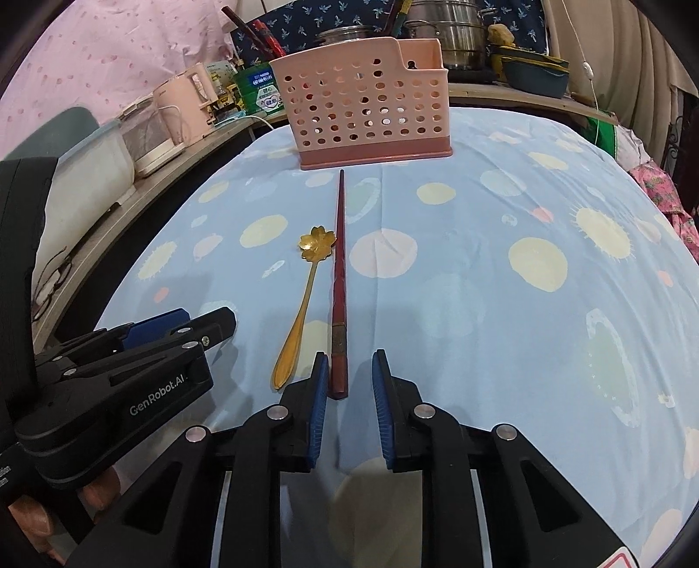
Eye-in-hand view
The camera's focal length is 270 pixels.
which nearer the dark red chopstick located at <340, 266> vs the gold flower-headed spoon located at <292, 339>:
the gold flower-headed spoon
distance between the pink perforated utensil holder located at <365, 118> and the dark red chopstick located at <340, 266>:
184 millimeters
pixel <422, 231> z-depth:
185 millimeters
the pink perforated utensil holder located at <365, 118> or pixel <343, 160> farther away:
pixel <343, 160>
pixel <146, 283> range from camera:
227 millimeters
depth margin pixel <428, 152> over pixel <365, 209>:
52 millimeters
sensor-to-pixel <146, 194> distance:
344 millimeters
